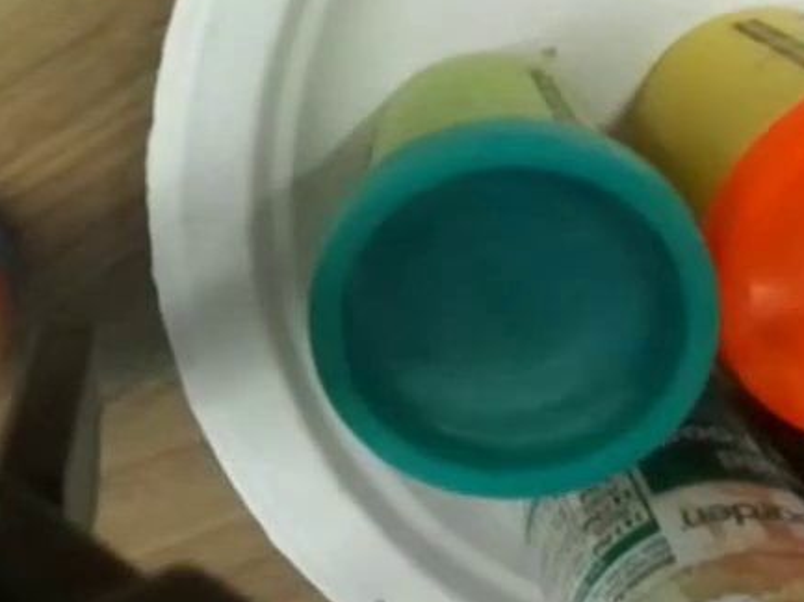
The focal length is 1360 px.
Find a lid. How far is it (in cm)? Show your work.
Location: (513, 285)
Endpoints: (311, 309), (715, 309)
Size in the image = 715 - 311 = 404 px
Actual size ~ 4.9 cm
Distance = focal length * actual size / size in the image = 1360 * 4.9 / 404 = 16.5 cm
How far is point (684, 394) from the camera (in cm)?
16.9
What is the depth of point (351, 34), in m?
0.20
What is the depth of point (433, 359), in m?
0.18
